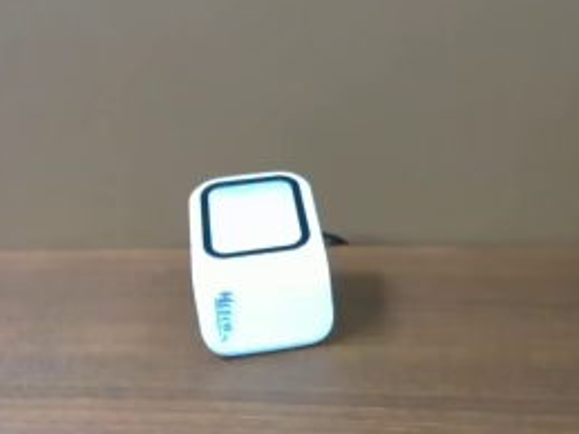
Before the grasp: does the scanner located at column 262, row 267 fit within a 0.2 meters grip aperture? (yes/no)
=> yes
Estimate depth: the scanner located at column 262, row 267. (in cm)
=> about 47.2 centimeters
